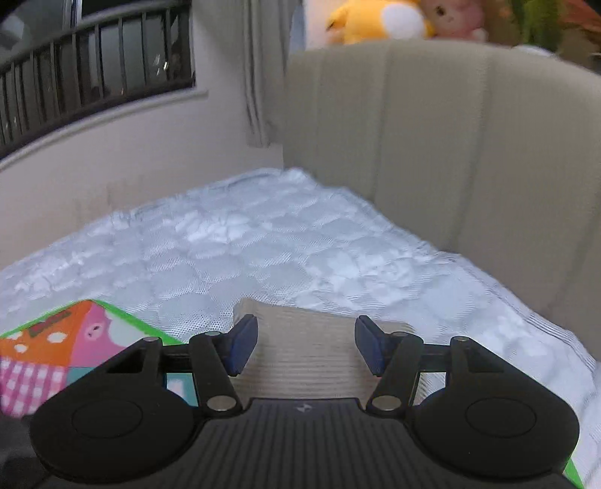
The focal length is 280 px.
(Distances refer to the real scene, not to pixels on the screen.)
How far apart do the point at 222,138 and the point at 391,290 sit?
1257 mm

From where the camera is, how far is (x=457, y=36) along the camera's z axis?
52.3cm

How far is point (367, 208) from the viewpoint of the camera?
48.5cm

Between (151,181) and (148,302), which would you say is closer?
(148,302)

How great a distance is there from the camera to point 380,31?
48.2cm

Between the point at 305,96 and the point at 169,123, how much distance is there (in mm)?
906

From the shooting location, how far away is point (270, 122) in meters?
1.28

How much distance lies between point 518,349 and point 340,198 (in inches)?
15.26

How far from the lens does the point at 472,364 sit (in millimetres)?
73

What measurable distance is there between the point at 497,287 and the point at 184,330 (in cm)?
38.8

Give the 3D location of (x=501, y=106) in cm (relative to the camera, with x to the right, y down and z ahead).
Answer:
(24.0, -18.0, 24.4)

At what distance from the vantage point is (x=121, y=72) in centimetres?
92.8

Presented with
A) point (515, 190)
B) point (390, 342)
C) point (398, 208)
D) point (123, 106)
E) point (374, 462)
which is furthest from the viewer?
point (123, 106)

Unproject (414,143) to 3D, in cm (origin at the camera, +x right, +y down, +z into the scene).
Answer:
(16.5, -16.7, 37.8)

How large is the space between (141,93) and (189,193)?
920 millimetres

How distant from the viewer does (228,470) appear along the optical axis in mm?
37

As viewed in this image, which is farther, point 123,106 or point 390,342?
point 123,106

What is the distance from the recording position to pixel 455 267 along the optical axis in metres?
0.34

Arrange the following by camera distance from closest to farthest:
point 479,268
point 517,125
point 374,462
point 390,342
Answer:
point 374,462 < point 390,342 < point 517,125 < point 479,268

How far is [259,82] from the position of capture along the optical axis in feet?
3.73

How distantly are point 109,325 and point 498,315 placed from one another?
46.3cm

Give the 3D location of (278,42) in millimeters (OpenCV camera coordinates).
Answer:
(-123, -1009, 1061)

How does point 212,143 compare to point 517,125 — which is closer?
point 517,125
